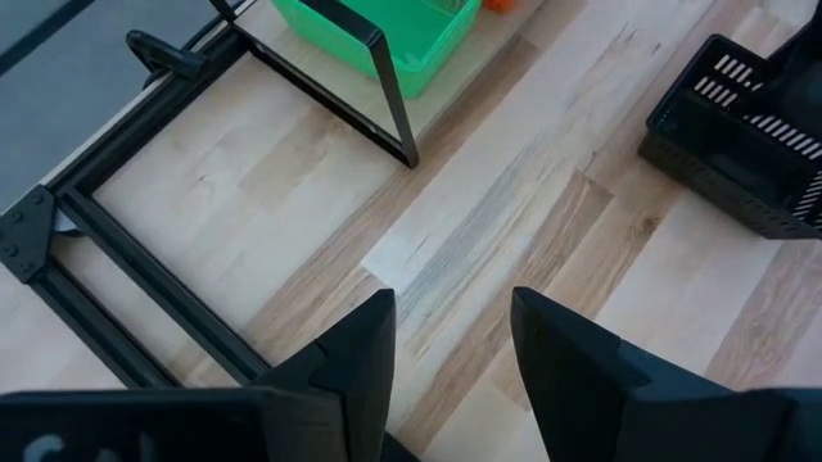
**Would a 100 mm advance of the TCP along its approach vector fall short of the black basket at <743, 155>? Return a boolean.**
true

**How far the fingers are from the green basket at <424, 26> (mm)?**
334 mm

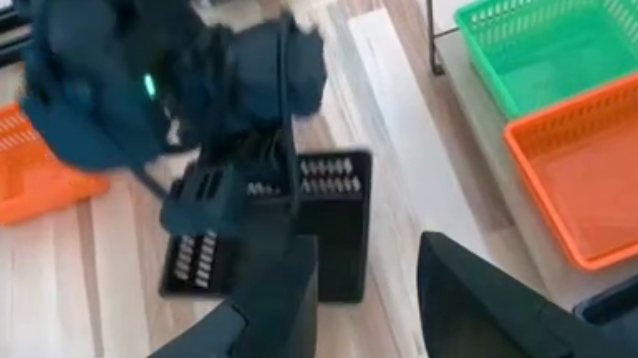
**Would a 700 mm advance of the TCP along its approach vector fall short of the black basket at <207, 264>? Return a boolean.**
false

